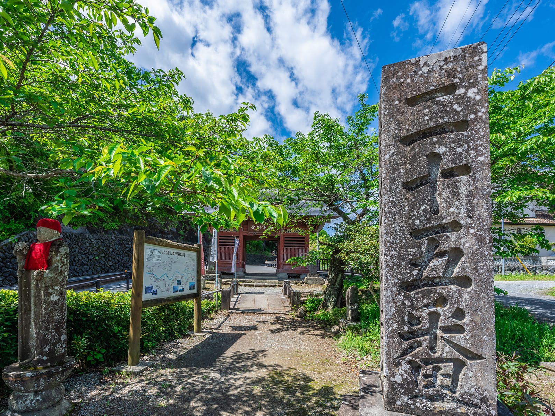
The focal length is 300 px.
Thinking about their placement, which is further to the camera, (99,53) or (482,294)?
(99,53)

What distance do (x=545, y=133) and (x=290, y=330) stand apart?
640cm

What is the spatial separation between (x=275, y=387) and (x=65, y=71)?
549 cm

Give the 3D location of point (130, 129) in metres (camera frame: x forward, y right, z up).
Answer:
(4.70, -2.37, 1.26)

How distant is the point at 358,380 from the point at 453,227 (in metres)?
3.36

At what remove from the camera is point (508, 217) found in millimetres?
6657

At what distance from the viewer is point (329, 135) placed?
27.2ft

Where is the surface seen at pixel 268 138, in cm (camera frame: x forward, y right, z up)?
(842, -27, 197)

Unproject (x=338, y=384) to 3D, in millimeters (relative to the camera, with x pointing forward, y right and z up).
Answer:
(4412, 886, -2580)

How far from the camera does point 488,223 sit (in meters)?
2.23

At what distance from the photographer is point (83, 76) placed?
4.38 meters

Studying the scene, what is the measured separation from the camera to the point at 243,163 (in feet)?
17.1

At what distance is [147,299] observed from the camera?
16.1 feet

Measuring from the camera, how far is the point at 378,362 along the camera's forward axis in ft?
16.8

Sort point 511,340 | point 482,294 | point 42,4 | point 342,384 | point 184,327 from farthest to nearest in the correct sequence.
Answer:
point 184,327 > point 511,340 > point 342,384 > point 42,4 > point 482,294

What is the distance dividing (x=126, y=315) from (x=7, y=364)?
171 cm

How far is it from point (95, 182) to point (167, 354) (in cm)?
324

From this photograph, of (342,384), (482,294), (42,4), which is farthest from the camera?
(342,384)

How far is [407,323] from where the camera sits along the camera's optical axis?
2279 mm

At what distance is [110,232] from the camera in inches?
694

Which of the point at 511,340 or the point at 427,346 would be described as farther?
the point at 511,340

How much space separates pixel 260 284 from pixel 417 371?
1413 centimetres

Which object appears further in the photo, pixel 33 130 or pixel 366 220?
pixel 366 220
